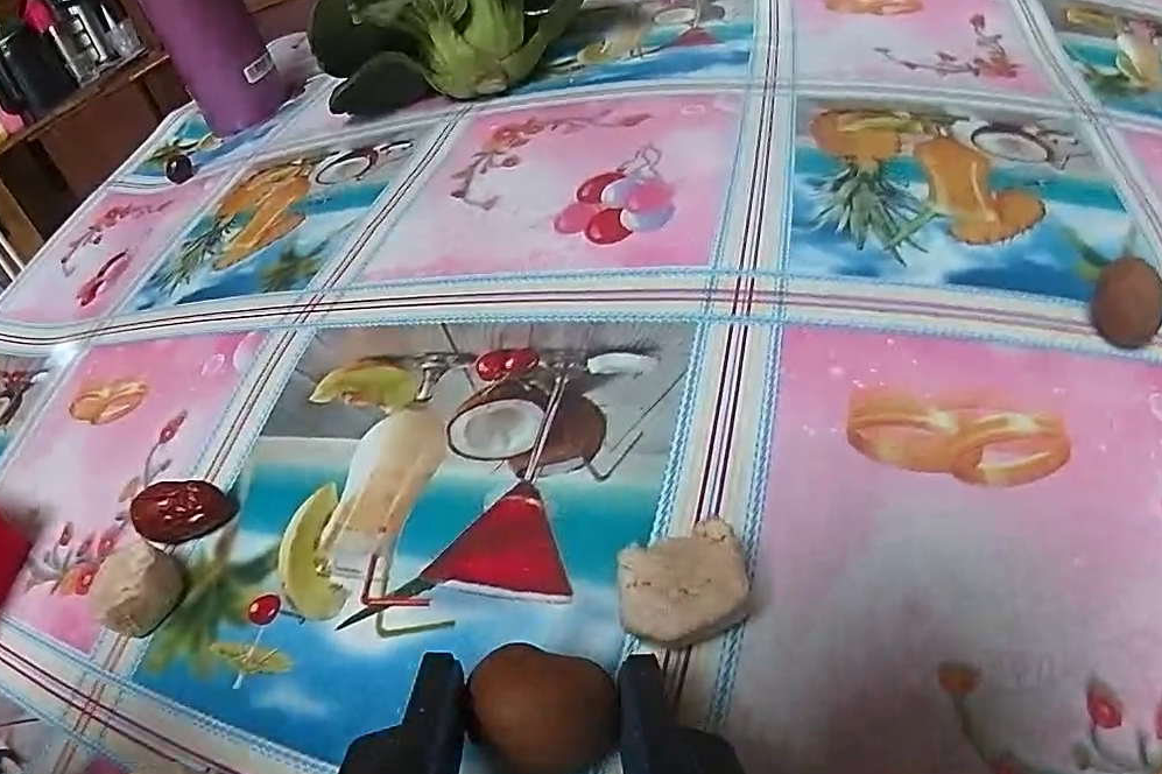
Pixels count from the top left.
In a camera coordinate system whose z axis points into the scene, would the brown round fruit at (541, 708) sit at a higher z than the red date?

no

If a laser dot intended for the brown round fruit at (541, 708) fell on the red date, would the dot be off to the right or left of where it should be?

left

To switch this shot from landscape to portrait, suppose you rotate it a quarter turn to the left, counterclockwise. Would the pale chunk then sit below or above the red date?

above

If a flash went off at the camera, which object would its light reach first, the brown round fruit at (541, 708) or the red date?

the brown round fruit

